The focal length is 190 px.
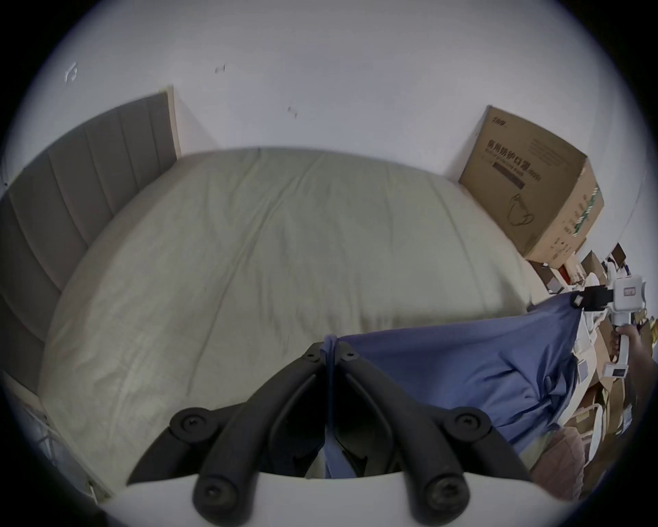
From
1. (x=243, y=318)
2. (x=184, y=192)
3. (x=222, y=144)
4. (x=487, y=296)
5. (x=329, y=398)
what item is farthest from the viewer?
(x=222, y=144)

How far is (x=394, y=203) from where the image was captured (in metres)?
0.524

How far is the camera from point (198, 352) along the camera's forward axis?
0.211 meters

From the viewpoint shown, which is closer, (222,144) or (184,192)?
(184,192)

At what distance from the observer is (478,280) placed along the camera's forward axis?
1.217ft

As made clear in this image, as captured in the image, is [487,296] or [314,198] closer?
[487,296]

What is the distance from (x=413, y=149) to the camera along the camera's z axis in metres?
0.788

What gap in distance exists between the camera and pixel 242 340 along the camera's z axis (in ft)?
0.774

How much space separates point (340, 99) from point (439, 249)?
28.34 inches

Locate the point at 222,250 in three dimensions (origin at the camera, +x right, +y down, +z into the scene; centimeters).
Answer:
(-20.0, -2.6, 33.1)

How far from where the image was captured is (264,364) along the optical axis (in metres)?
0.221

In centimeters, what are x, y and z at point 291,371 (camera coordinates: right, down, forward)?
(-1.7, 4.7, 7.7)

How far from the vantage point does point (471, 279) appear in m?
0.371

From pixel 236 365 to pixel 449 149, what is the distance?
1.173 meters

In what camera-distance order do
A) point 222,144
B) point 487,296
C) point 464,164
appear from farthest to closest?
1. point 464,164
2. point 222,144
3. point 487,296

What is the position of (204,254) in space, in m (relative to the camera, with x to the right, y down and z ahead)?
(-0.236, -0.018, 0.319)

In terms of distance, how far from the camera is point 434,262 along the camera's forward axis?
385 millimetres

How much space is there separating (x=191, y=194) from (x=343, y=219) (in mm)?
444

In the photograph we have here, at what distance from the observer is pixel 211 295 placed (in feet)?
0.887

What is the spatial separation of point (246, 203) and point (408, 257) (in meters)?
0.395

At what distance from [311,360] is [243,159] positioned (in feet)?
2.560

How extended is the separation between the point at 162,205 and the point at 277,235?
39.3 cm

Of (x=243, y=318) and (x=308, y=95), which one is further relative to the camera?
(x=308, y=95)
